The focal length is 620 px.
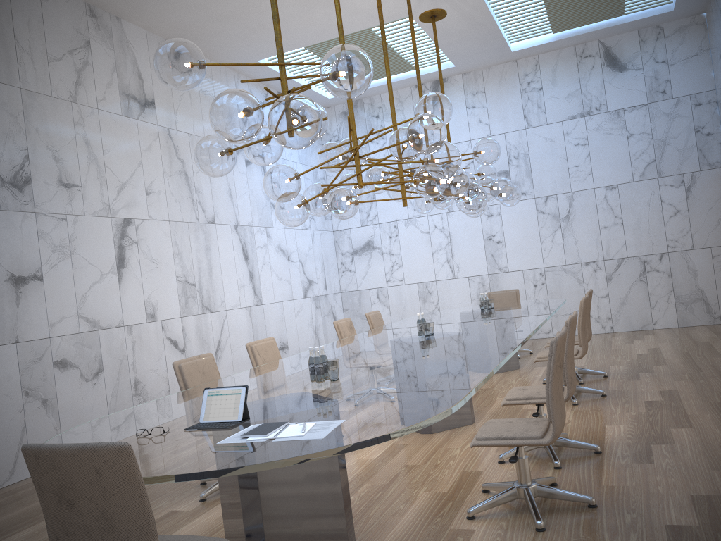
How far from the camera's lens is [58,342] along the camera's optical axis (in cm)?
626

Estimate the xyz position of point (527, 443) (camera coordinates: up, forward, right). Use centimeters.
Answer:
(-93, 337, 90)

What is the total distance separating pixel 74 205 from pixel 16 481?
2795 millimetres

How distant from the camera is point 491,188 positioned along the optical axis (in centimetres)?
673

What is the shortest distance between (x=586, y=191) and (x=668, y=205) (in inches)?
51.6

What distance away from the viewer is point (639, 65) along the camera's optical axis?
34.2 ft

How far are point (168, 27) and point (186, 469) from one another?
731 cm

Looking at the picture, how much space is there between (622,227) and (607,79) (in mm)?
2523

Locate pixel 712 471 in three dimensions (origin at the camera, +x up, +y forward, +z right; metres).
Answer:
(-1.22, 3.79, 2.13)

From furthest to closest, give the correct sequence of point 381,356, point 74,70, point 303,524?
point 74,70, point 381,356, point 303,524

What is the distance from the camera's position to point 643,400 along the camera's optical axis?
574 cm

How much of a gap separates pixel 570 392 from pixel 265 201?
7085 mm

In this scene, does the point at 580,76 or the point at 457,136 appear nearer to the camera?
the point at 580,76

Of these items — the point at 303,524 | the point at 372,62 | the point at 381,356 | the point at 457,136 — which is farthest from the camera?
the point at 457,136

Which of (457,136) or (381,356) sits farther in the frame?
(457,136)

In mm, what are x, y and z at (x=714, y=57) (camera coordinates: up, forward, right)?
(3341, 9794, 5549)

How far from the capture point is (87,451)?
2046 mm

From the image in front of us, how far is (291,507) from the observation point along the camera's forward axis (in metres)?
2.97

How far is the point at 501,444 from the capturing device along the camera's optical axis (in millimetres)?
3424

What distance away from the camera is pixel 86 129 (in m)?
6.94

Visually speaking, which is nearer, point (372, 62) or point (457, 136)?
point (372, 62)

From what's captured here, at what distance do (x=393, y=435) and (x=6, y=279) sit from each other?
492cm

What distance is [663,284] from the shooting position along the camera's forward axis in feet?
34.1
